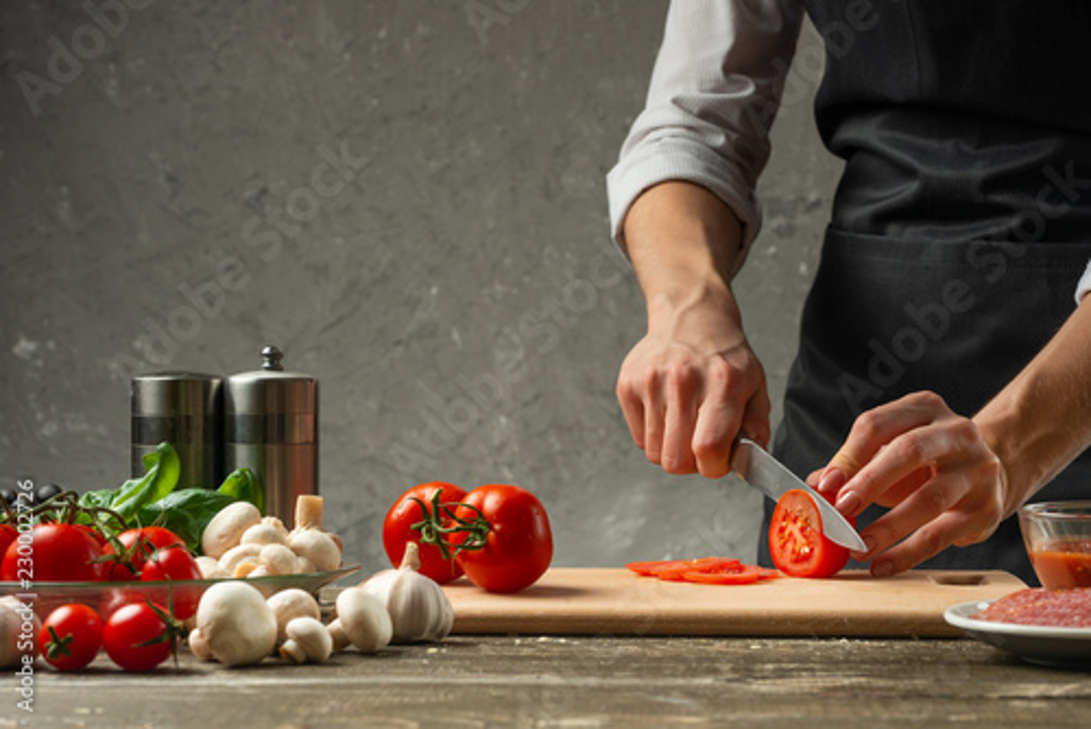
**Exceeds 0.047 m in width: the kitchen knife seen at (784,483)? Write 1 for yes and 0 for no.**
0

**At what distance from the camera does the kitchen knife seen at (784,483) appear?**
About 1.36 m from the camera.

**For my lab report, what is the width of the pepper grinder seen at (273,431)?**
My estimate is 0.07 m.

**How much is the distance from the pepper grinder seen at (273,431) to the kitchen knife seen at (784,483)?**
0.37 m or so.

